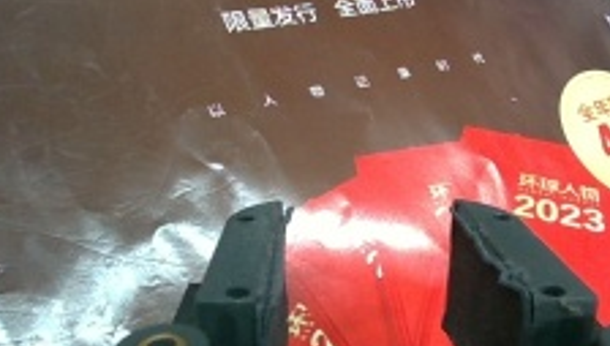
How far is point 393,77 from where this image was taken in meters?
0.154

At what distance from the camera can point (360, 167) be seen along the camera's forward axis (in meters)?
0.138

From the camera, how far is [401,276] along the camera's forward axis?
0.128m

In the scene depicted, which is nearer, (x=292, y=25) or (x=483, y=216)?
(x=483, y=216)

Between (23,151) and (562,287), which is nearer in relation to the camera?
(562,287)

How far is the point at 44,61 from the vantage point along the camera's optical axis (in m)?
0.128

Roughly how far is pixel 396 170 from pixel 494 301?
6.4cm

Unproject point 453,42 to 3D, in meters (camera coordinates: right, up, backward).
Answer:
(0.042, 0.036, -0.167)

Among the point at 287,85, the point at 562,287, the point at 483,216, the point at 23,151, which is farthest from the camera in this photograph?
the point at 287,85

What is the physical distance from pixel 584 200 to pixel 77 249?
124mm

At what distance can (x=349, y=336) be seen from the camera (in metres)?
0.119

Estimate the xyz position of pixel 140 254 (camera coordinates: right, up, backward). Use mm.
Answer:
(-32, -16, -115)

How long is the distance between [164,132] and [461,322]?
7.3 centimetres

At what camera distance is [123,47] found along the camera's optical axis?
135 millimetres

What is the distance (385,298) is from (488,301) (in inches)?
1.77

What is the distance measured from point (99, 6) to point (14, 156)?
42mm

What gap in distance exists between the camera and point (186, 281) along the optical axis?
0.377ft

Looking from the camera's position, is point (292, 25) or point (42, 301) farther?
point (292, 25)

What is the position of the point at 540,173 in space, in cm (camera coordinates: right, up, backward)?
(6.2, 0.0, -15.4)

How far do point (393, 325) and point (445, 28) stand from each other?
0.088m

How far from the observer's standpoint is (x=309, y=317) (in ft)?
0.389

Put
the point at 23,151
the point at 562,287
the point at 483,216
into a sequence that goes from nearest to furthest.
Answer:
the point at 562,287 → the point at 483,216 → the point at 23,151

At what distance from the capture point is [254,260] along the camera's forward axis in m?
0.081
